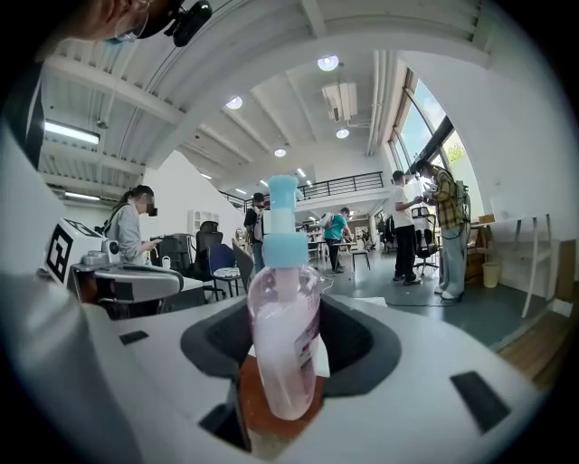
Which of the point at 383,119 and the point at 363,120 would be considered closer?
the point at 383,119

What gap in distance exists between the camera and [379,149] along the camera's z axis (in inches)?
182.56

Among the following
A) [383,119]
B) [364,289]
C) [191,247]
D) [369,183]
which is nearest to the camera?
[364,289]

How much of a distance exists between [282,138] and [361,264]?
6.20m

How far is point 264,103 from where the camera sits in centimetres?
381.4

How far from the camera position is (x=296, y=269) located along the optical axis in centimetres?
7.2

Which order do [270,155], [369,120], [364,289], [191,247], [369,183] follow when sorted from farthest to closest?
[270,155], [369,183], [369,120], [191,247], [364,289]

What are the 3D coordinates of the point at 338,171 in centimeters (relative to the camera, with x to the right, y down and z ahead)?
(228.2, -268.5, 585.8)

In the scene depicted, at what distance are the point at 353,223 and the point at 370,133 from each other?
432.7 centimetres

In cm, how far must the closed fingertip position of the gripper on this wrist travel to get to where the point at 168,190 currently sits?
405.2

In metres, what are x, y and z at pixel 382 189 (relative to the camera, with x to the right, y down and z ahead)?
(3.851, -1.655, 4.931)

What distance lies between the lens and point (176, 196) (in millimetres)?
2899

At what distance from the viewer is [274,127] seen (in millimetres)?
5083

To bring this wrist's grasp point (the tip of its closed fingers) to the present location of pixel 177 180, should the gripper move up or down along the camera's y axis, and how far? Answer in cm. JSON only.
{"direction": "up", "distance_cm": 134.7}

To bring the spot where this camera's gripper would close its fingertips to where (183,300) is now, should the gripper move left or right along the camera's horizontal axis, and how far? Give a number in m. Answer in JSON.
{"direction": "left", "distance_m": 0.815}

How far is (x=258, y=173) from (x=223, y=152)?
2150 mm

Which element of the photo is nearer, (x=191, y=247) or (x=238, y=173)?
(x=191, y=247)

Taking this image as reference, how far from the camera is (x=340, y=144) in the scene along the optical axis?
5.64 m

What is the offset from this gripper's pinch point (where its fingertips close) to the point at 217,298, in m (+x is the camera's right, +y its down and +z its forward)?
(-0.878, 0.795, 1.360)

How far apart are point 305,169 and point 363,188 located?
291.9 centimetres

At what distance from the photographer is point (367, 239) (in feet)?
20.01

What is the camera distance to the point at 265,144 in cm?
597.4

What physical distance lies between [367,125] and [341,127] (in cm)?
118.3

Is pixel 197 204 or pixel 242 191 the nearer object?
pixel 197 204

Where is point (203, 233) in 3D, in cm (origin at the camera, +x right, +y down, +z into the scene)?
(-112.8, 4.8, 161.2)

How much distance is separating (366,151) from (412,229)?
5.29 meters

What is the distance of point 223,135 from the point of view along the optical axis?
507.9cm
